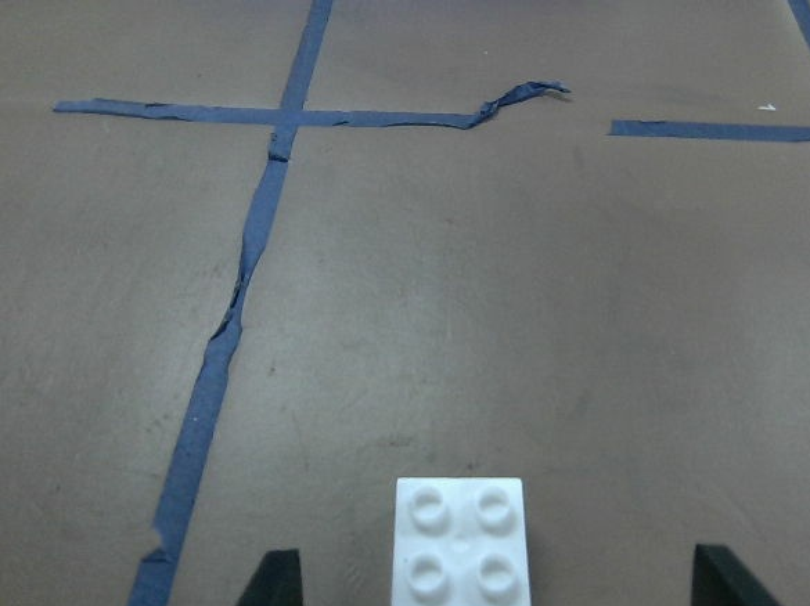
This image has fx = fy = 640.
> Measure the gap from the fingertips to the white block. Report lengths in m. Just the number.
0.014
